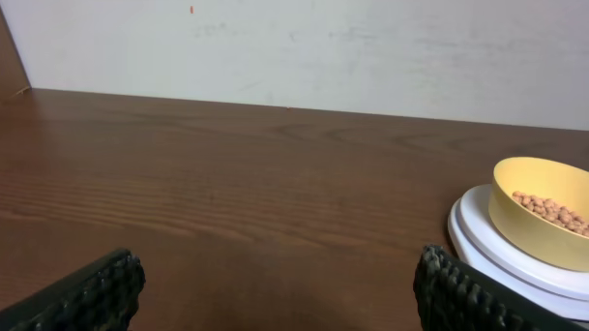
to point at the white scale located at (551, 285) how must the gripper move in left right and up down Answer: 223 millimeters right and 136 millimeters down to line up with the white scale located at (551, 285).
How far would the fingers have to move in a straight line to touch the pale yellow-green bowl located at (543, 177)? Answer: Estimated at 360 millimeters.
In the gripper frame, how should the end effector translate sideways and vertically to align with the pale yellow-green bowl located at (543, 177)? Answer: The sideways and vertical offset from the gripper's axis to the pale yellow-green bowl located at (543, 177) is 274 millimeters right and 90 millimeters down.
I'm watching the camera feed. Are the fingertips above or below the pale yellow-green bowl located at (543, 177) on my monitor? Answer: The fingertips appear below the pale yellow-green bowl located at (543, 177) in the picture.
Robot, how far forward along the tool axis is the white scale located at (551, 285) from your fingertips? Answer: About 114 millimeters.
